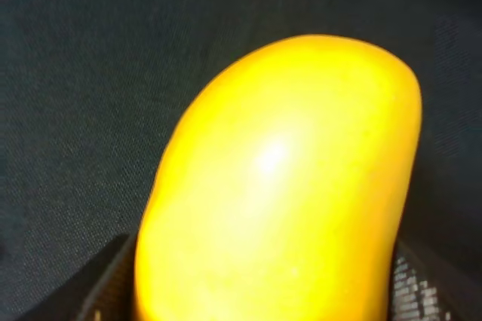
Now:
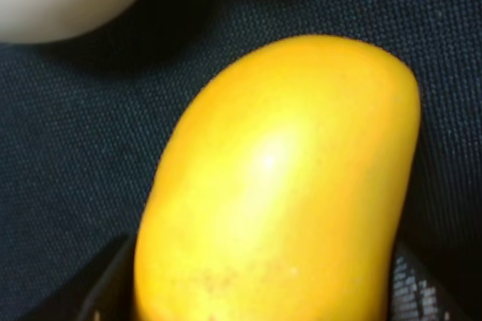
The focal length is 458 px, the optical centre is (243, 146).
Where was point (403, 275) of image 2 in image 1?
on the gripper
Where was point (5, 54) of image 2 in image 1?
out of view
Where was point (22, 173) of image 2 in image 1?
out of view
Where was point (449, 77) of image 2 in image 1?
hidden
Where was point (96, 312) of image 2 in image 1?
on the gripper
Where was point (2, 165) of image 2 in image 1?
out of view
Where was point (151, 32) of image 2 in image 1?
out of view
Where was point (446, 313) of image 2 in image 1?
on the gripper
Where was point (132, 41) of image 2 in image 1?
out of view
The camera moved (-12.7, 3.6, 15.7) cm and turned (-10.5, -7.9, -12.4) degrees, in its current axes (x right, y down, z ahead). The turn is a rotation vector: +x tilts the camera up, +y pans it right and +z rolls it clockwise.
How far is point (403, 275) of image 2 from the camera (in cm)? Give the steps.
Same point in image 1: it moves with the camera, so can't triangulate
Estimated depth ~ 11.1 cm
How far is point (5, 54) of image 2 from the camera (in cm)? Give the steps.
Same point in image 1: out of view, so can't triangulate
Estimated depth ~ 16.3 cm
